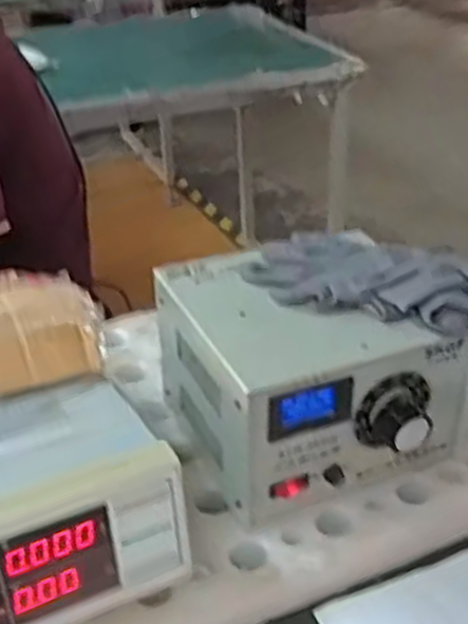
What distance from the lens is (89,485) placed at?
458 millimetres

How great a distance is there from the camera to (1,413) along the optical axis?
52.5cm

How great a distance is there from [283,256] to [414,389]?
147 millimetres

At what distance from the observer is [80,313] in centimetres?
56.6

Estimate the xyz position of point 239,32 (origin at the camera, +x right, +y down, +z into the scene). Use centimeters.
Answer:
(1.7, -69.2, 210.9)

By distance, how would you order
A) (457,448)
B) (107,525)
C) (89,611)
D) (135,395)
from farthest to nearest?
1. (135,395)
2. (457,448)
3. (89,611)
4. (107,525)

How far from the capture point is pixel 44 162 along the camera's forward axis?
105.7 centimetres

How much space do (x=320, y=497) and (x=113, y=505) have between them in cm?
18.9

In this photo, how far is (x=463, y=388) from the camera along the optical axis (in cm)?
61.4

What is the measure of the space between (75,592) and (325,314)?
25.2 cm

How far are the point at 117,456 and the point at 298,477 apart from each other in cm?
16.9

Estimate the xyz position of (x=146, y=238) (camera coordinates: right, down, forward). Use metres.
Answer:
(-0.286, -0.242, 2.800)

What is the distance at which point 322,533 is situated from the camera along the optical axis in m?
0.59

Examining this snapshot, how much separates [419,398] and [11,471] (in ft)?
0.96

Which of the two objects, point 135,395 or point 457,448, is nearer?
point 457,448

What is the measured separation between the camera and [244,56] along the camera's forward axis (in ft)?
7.01

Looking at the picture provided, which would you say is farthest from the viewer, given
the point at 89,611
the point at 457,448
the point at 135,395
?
the point at 135,395

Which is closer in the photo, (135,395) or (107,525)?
(107,525)

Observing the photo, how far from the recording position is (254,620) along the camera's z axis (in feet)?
1.79

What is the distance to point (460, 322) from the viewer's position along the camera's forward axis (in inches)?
22.09

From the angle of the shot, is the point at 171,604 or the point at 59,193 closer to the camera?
the point at 171,604

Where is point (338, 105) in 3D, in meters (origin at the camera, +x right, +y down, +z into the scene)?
(0.225, -0.440, 1.781)

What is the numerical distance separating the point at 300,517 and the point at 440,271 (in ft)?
0.67
